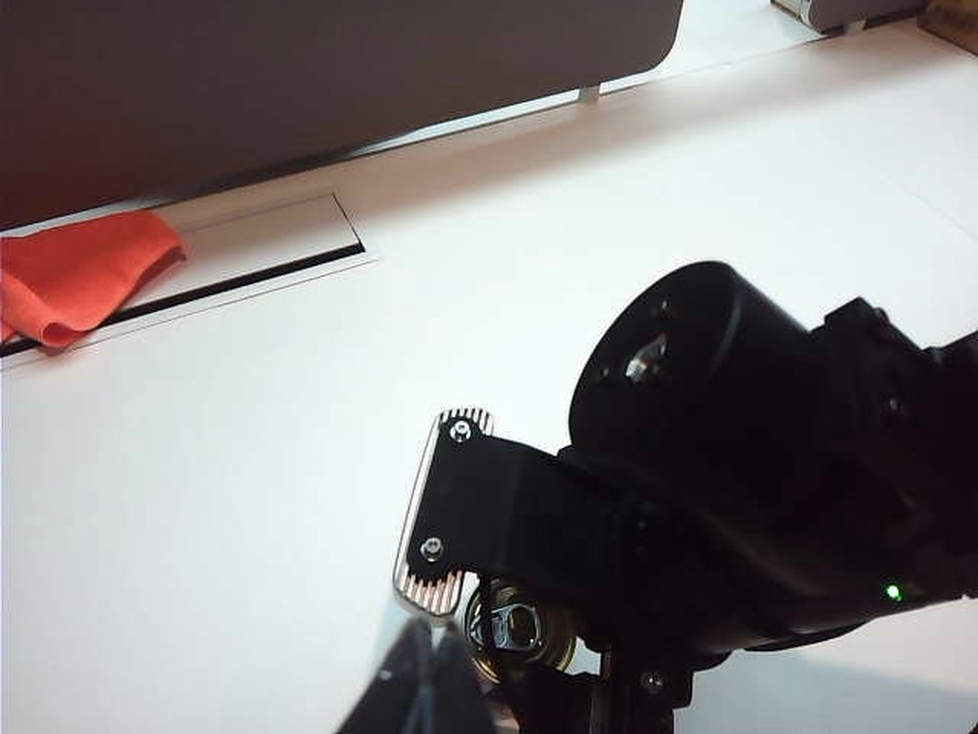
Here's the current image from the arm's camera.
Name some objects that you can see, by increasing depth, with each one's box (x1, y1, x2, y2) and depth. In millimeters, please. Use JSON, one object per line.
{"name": "dark gray divider panel", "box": [0, 0, 682, 229], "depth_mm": 551}
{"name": "red cloth", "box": [0, 211, 183, 347], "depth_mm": 565}

